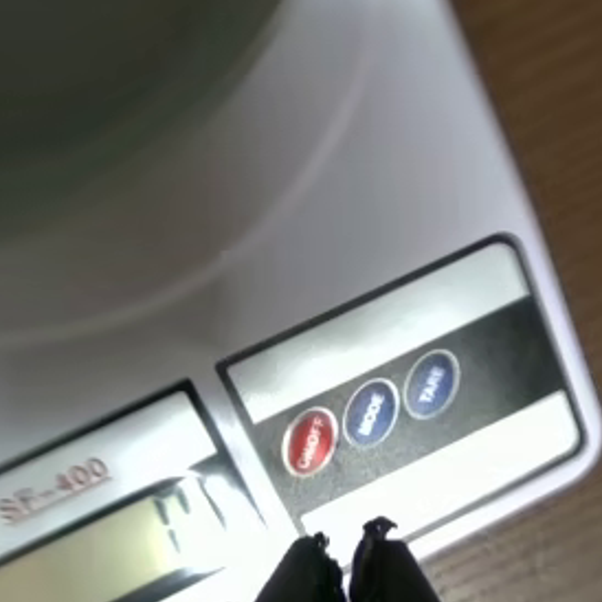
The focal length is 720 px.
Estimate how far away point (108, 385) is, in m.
0.141
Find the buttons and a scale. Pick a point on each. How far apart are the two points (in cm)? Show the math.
Buttons: at (374, 411), depth ≈ 15.3 cm
Scale: at (491, 176), depth ≈ 14.8 cm
Difference in the image plane ≈ 5.5 cm
Depth difference = 15.3 - 14.8 = 0.5 cm
Straight-line distance = sqrt(difference in the image plane^2 + depth difference^2) = sqrt(5.5^2 + 0.5^2) = 5.5 cm
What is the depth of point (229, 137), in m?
0.124
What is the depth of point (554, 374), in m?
0.159
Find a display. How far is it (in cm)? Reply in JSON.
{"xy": [84, 578], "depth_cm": 14.8}
